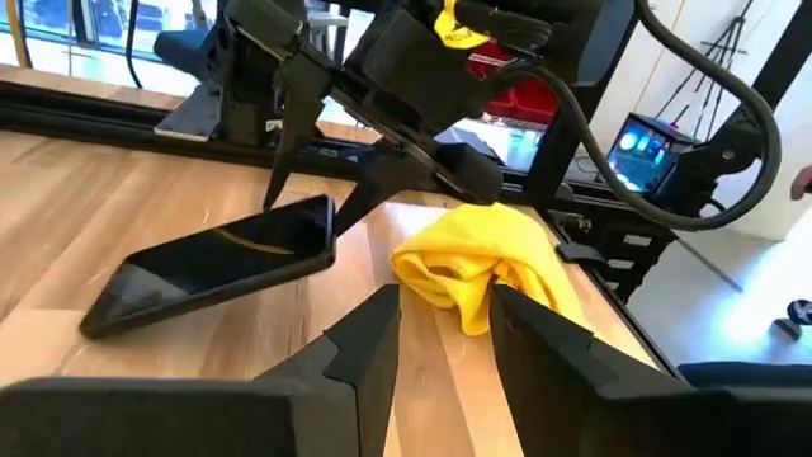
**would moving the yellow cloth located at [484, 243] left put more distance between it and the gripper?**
no

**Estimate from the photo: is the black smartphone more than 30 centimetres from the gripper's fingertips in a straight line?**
no

